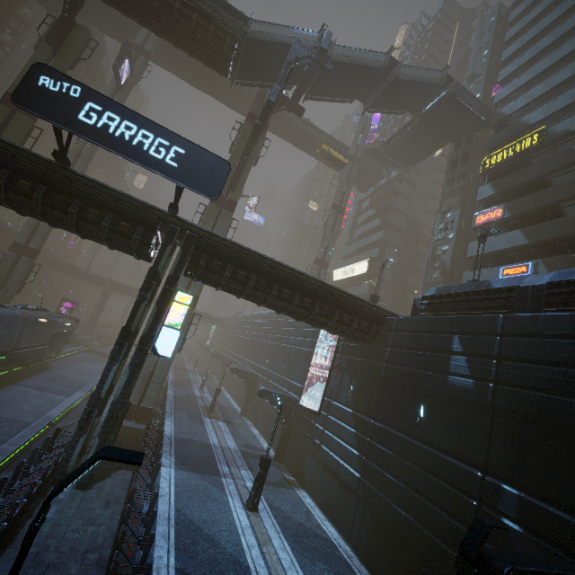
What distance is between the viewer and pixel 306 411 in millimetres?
22141

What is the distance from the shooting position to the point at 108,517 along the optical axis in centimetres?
1088

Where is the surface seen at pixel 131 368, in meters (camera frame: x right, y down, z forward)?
(-7.06, 3.68, 13.02)

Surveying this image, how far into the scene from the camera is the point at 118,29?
38062 millimetres

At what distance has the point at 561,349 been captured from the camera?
9.48 meters

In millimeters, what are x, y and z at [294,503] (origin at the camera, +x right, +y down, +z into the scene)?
(391, 12553, 16703)

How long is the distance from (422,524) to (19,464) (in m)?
15.4

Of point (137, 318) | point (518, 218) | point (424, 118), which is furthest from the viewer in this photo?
point (424, 118)

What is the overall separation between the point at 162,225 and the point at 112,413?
926 centimetres

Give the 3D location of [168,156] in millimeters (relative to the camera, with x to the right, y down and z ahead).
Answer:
(-4953, -5438, 11961)

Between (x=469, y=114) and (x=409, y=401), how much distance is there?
31924 mm

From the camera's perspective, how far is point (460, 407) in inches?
470

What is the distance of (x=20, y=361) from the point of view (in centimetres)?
2384

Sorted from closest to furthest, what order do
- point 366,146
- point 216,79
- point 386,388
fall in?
point 386,388 < point 216,79 < point 366,146

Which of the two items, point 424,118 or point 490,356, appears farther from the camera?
point 424,118

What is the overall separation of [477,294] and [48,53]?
33686 mm

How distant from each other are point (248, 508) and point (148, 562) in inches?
302

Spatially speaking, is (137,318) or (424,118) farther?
(424,118)

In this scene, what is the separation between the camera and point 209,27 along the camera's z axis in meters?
21.4

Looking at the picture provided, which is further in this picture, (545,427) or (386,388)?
(386,388)

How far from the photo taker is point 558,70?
82.9 feet

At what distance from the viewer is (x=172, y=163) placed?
1200 centimetres

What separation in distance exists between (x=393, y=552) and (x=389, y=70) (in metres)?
35.9
